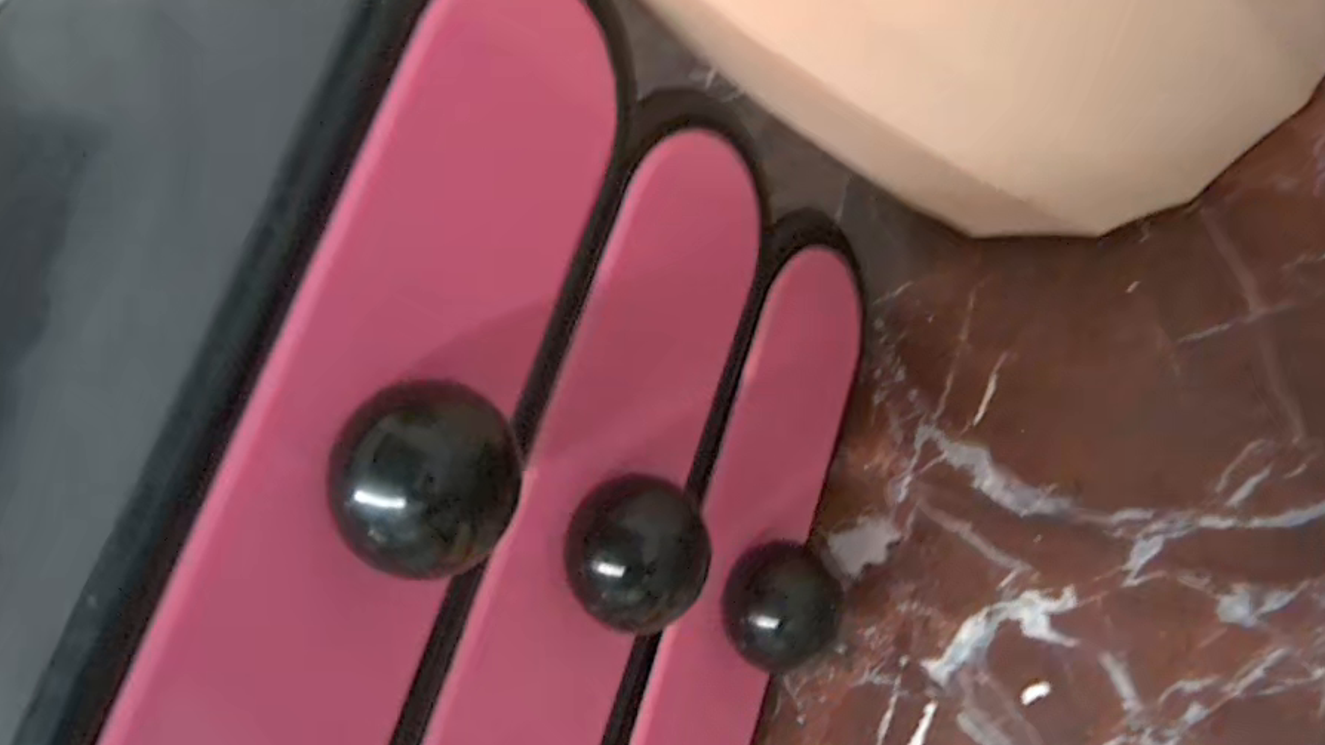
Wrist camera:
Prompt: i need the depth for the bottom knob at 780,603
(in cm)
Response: 24.0 cm.

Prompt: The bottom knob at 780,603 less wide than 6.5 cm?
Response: Yes.

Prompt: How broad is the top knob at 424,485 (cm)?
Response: 2.7 cm.

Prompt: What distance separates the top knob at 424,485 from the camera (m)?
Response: 0.156 m.

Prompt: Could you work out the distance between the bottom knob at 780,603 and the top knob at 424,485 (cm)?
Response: 11.1 cm.

